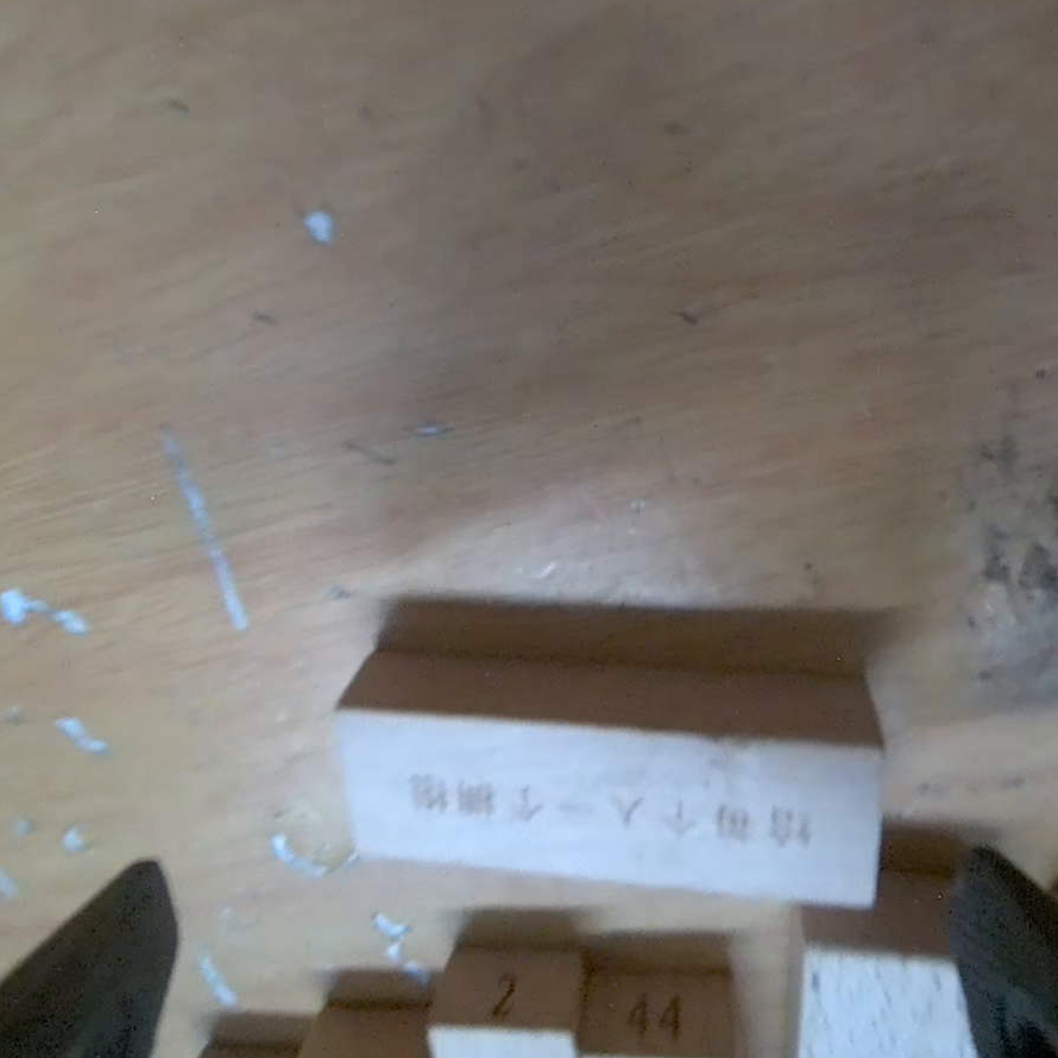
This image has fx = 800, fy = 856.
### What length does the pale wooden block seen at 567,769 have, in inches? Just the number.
2.8

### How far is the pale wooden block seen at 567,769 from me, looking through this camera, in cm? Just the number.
10.7

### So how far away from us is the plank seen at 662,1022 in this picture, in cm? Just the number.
12.4

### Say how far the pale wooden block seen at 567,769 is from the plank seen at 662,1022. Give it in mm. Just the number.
49

